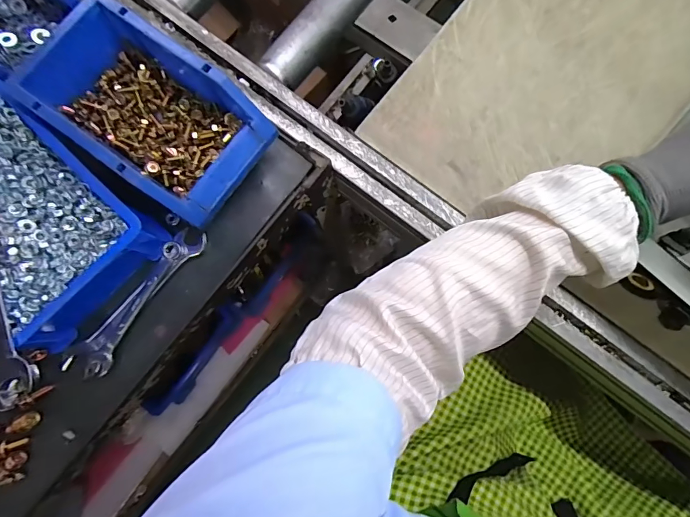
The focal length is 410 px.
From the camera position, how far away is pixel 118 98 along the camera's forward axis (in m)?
0.39

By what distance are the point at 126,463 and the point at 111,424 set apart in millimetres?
468

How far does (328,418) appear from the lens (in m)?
0.21

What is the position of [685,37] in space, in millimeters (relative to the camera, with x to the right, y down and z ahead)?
(361, -235, 409)

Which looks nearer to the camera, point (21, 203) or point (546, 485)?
point (21, 203)

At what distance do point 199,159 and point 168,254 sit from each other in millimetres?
91

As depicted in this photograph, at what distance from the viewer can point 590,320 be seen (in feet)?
1.21

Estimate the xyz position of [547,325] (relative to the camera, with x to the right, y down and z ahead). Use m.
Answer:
(0.189, 0.062, 0.373)

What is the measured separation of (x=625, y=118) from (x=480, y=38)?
0.554 ft

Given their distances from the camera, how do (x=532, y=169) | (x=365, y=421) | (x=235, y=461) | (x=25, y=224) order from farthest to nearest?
(x=532, y=169), (x=25, y=224), (x=365, y=421), (x=235, y=461)

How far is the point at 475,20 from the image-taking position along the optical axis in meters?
0.42

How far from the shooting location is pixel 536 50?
41.3 cm

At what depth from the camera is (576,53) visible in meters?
0.41

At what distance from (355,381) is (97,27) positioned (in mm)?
371

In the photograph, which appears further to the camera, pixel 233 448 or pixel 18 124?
pixel 18 124

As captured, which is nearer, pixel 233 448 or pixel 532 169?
pixel 233 448

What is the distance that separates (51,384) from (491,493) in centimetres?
42.9

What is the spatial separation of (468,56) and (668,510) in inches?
22.08

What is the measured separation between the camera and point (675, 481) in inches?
19.44

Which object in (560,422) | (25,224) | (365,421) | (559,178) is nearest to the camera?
(365,421)

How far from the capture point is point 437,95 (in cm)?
41.2

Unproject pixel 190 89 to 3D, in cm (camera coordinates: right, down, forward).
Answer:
(-14.4, -16.0, 39.8)

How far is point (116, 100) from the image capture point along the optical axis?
0.39 metres
